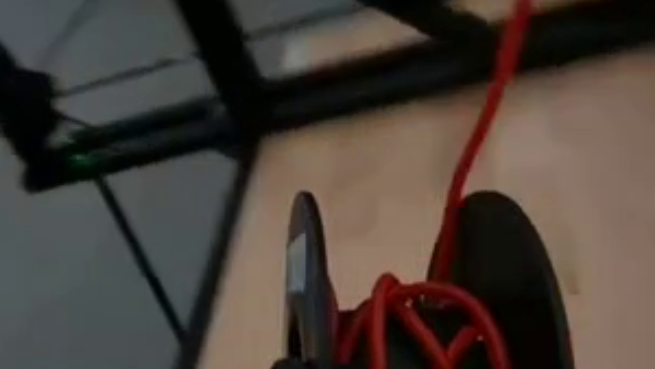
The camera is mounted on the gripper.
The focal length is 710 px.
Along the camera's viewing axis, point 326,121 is 65.8 cm out.
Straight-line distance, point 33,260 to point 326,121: 177.7 cm.
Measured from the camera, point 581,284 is 42.7 cm away.
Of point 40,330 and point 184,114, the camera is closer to point 184,114.
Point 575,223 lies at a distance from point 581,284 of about 5.3 cm.
